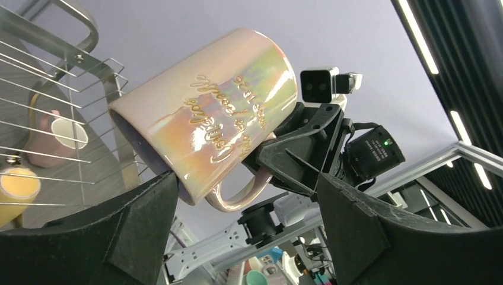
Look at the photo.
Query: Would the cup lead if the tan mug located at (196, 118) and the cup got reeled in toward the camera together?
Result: No
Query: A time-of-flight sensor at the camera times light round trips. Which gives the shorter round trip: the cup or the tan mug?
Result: The tan mug
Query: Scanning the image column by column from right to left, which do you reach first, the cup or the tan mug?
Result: The tan mug
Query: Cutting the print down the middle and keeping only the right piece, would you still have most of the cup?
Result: No
